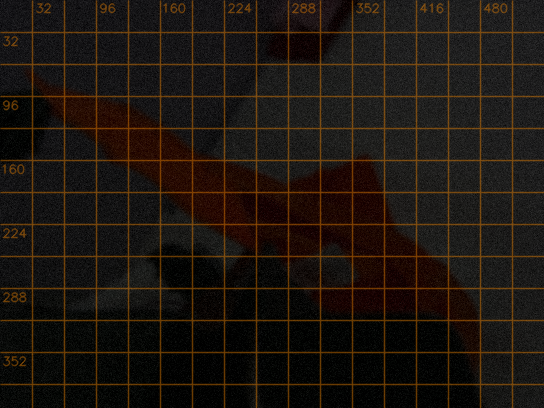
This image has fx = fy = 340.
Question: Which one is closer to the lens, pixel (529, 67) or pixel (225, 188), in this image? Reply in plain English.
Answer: Between pixel (529, 67) and pixel (225, 188), the one more in the foreground is pixel (225, 188).

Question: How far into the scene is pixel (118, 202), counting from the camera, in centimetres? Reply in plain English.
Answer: Seen from the camera, pixel (118, 202) lies at a depth of 83.6 centimetres.

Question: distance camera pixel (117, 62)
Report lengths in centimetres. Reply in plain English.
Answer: Seen from the camera, pixel (117, 62) lies at a depth of 69.7 centimetres.

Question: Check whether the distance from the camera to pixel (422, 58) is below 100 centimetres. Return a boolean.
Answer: true

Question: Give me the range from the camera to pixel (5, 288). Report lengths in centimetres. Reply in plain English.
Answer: The estimated depth of pixel (5, 288) from the camera is 72.8 centimetres.

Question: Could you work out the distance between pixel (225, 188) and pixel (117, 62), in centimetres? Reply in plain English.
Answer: As the crow flies, pixel (225, 188) to pixel (117, 62) is 67.2 centimetres.

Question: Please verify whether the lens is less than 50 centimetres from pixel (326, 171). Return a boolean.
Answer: false

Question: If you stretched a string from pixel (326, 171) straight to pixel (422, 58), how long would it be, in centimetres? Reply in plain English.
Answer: The actual distance between pixel (326, 171) and pixel (422, 58) is close to 28.5 centimetres.

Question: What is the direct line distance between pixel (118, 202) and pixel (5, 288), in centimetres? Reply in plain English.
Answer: As the crow flies, pixel (118, 202) to pixel (5, 288) is 29.6 centimetres.

